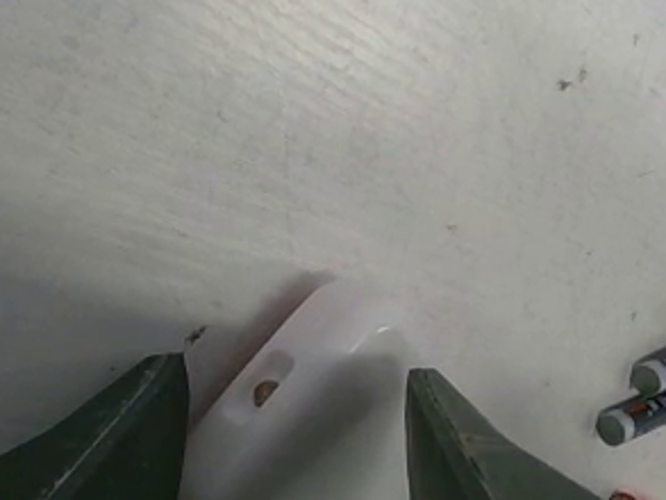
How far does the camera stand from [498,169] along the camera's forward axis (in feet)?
0.620

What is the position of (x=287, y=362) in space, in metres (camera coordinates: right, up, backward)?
(-0.008, -0.020, -0.158)

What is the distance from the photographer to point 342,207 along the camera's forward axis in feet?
0.539

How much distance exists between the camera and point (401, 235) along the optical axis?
0.177 metres

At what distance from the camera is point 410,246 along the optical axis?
17.9 centimetres

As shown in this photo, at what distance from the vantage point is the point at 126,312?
141mm

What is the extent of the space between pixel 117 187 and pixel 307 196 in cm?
3.7

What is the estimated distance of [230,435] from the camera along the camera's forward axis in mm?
154

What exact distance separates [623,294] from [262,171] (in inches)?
5.15

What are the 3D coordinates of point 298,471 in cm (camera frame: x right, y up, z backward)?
(-0.6, -4.1, -16.2)

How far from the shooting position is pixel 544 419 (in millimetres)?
236

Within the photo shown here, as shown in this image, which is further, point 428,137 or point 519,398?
point 519,398

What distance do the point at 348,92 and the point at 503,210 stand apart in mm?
55

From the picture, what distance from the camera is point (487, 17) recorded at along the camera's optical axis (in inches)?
6.78

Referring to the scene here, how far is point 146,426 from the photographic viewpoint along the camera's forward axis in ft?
0.396

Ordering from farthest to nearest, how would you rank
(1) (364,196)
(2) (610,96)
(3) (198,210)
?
(2) (610,96) > (1) (364,196) > (3) (198,210)

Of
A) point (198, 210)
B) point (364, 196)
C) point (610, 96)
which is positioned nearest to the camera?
point (198, 210)

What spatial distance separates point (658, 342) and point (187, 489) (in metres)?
0.163

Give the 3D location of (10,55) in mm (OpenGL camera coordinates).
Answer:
(-42, 25, -117)

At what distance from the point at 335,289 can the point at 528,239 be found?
59 mm

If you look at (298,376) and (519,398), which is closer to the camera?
(298,376)

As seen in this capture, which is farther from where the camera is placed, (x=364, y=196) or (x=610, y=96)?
(x=610, y=96)

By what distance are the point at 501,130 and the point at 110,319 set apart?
9.1cm
